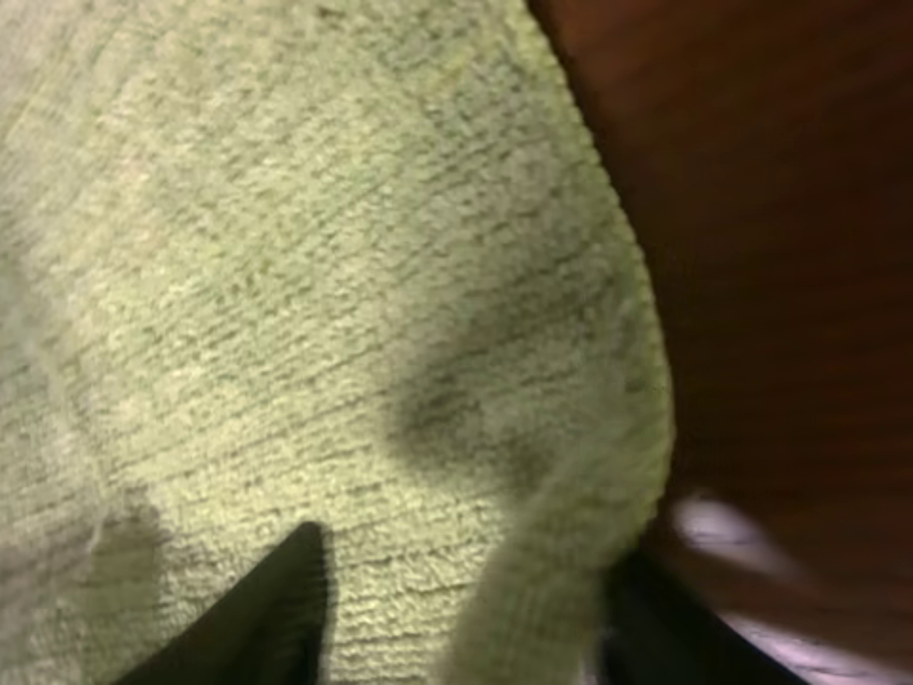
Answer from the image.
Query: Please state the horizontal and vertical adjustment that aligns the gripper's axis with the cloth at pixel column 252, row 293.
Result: You'd move 36 mm to the left and 33 mm up.
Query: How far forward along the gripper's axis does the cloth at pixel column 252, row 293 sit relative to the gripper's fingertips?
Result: Around 32 mm to go.
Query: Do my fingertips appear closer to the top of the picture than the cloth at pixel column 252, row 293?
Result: No.
